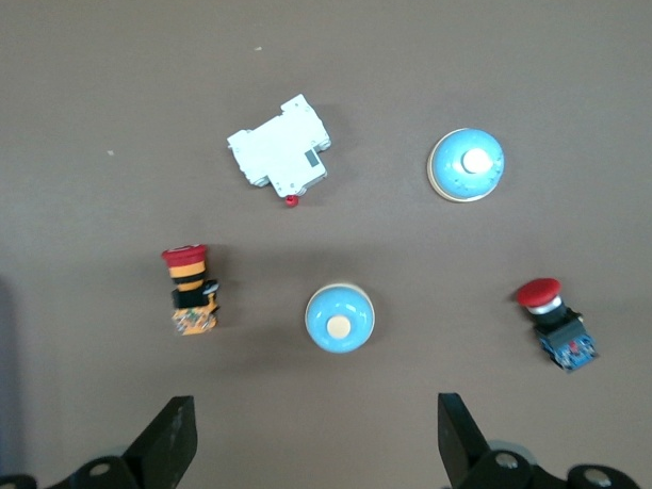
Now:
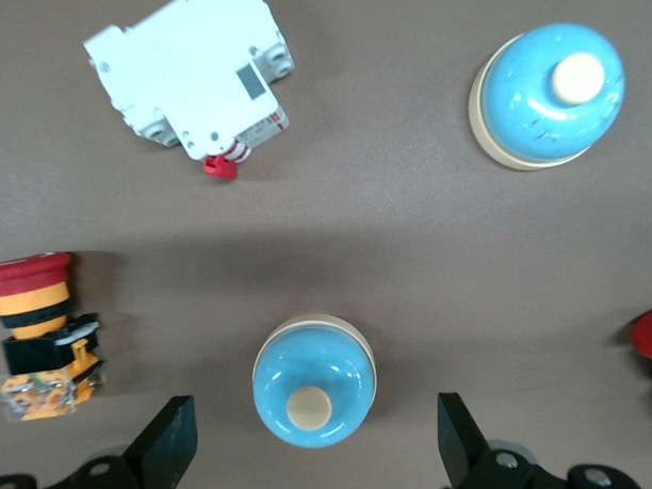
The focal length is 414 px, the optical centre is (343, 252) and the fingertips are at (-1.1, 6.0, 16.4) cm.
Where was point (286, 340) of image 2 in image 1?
[325, 294]
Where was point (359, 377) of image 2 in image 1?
[365, 314]
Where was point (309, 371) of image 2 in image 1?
[338, 309]
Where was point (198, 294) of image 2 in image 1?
[274, 270]
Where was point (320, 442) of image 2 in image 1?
[343, 348]
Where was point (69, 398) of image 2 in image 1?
[208, 323]
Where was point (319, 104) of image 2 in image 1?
[344, 164]
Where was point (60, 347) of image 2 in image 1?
[205, 295]
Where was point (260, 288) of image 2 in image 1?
[310, 266]
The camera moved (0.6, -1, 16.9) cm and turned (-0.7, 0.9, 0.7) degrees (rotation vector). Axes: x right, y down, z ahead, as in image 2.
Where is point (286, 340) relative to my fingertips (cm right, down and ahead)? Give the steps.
Match in image 1: (325, 294)
Lens distortion: small
Without the rotation = (325, 294) rotated by (0.7, -0.9, -0.7) degrees = (319, 289)
Parallax in y = 289 - 340 = -51 px
Pixels from centre = 289 - 252 = 37 px
Depth = (focal length · move down - pixels from centre · move ahead) / parallax = (414 · (-1) - 37 · 16.9) / (-51) = (-414 - 625.3) / (-51) = -1039.3 / (-51) = 20.4 cm
Right of the camera = (x - centre x) · depth / focal length = (286 - 343) · 20.4 / 414 = -2.8 cm
Down from the camera = (y - centre y) · depth / focal length = (340 - 252) · 20.4 / 414 = 4.3 cm
From the fingertips = (right, down, depth) - fingertips = (-2.8, 4.3, 20.4) - (-1.1, 6.0, 16.4) = (-1.7, -1.7, 4.0) cm
If I closed now, would that point be between the fingertips? no
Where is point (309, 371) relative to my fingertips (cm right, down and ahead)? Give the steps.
Match in image 1: (338, 309)
Lens distortion: small
Without the rotation = (338, 309) rotated by (0.7, -0.9, -0.7) degrees = (332, 304)
Parallax in y = 304 - 371 = -67 px
Pixels from centre = 304 - 252 = 52 px
Depth = (focal length · move down - pixels from centre · move ahead) / parallax = (414 · (-1) - 52 · 16.9) / (-67) = (-414 - 878.8) / (-67) = -1292.8 / (-67) = 19.3 cm
Right of the camera = (x - centre x) · depth / focal length = (309 - 343) · 19.3 / 414 = -1.6 cm
Down from the camera = (y - centre y) · depth / focal length = (371 - 252) · 19.3 / 414 = 5.5 cm
From the fingertips = (right, down, depth) - fingertips = (-1.6, 5.5, 19.3) - (-1.1, 6.0, 16.4) = (-0.5, -0.5, 2.9) cm
If I closed now, would that point be between the fingertips? no
